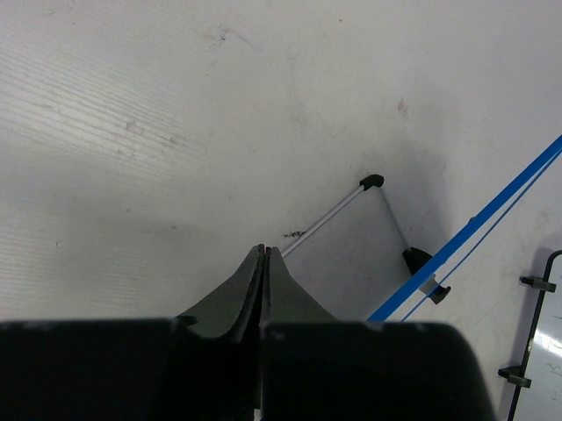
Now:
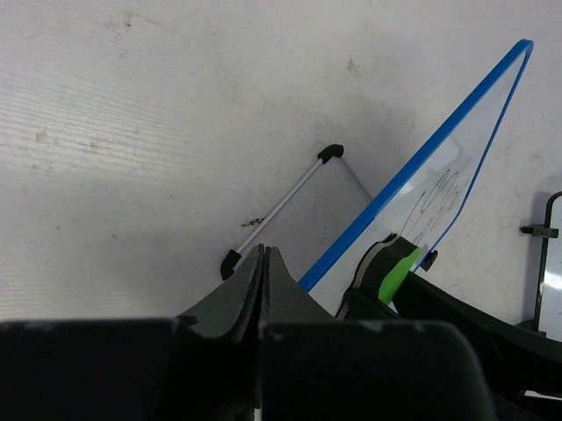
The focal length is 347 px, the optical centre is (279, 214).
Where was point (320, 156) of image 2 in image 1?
[362, 183]
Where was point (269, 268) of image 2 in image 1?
on the gripper
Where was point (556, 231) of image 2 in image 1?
[553, 285]
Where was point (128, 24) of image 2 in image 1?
[223, 38]
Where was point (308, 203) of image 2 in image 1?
[344, 224]
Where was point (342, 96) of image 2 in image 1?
[389, 131]
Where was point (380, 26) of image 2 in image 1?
[431, 75]
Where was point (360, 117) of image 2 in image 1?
[401, 153]
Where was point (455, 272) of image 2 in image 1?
[458, 309]
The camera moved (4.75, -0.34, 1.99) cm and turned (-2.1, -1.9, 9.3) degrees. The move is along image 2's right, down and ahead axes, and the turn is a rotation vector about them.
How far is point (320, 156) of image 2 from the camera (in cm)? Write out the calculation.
Same point in image 1: (362, 183)
Lens distortion: small
Corrected for the turn = (362, 183) rotated by (2.1, 1.9, -9.3) degrees = (367, 156)
Shift in x = 367 - 320 = 47 px
Pixels from centre = 367 - 279 = 88 px
Depth = (focal length * move right - pixels from centre * move ahead) / shift = (347 * 4.75 - 88 * 1.99) / 47 = (1648.25 - 175.12) / 47 = 1473.13 / 47 = 31.3 cm
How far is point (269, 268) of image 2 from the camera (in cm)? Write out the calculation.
Same point in image 1: it moves with the camera, so can't triangulate
Depth by eye ≈ 11.2 cm
